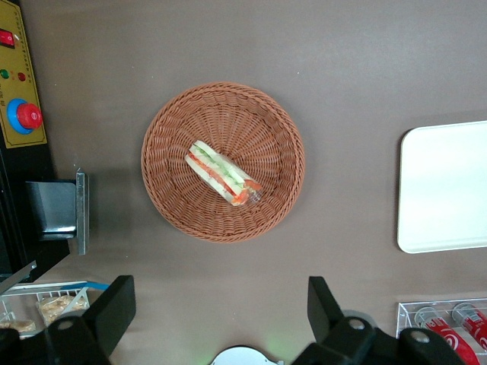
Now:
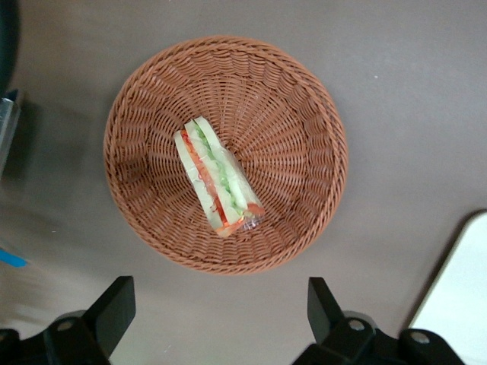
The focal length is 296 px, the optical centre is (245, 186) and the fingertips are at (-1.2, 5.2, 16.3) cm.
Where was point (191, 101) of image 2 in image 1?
[188, 133]
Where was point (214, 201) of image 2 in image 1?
[224, 186]
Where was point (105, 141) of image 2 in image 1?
[144, 178]
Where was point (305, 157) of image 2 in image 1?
[273, 140]
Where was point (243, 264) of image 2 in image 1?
[260, 226]
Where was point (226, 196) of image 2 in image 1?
[230, 180]
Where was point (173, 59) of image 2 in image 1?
[169, 112]
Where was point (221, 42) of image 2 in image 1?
[193, 91]
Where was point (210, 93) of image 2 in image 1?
[198, 124]
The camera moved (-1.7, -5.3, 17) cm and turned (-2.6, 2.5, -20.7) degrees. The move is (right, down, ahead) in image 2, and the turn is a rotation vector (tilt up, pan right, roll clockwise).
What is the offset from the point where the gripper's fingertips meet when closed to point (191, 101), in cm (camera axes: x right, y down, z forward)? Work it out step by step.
Same point in image 1: (188, 133)
Lens distortion: small
Corrected for the turn = (188, 133) rotated by (2.6, -2.5, 20.7) degrees = (199, 99)
Shift in x = 199 - 191 = 8 px, too small to triangulate
Depth ~ 37.2 cm
Right of the camera = (x - centre x) * depth / focal length = (191 - 245) * 37.2 / 296 = -6.8 cm
Down from the camera = (y - centre y) * depth / focal length = (101 - 186) * 37.2 / 296 = -10.7 cm
Offset = (right, down, depth) - fingertips = (-6.8, -10.7, 37.2) - (-1.2, 5.2, 16.3) = (-5.6, -15.9, 20.9) cm
Would closing now pinch that exact spot? no
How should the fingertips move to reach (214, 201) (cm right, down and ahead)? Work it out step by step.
Same point in image 1: (224, 186)
Lens distortion: small
Corrected for the turn = (224, 186) rotated by (2.6, -2.5, 20.7) degrees = (215, 163)
Shift in y = 163 - 201 = -38 px
Pixels from centre = 163 - 186 = -23 px
Depth = (focal length * move down - pixels from centre * move ahead) / shift = (296 * (-5.3) - (-23) * 17) / (-38) = (-1568.8 - (-391)) / (-38) = -1177.8 / (-38) = 31.0 cm
Right of the camera = (x - centre x) * depth / focal length = (214 - 245) * 31.0 / 296 = -3.2 cm
Down from the camera = (y - centre y) * depth / focal length = (201 - 186) * 31.0 / 296 = 1.6 cm
Offset = (right, down, depth) - fingertips = (-3.2, 1.6, 31.0) - (-1.2, 5.2, 16.3) = (-2.0, -3.6, 14.7) cm
Would closing now pinch that exact spot? no
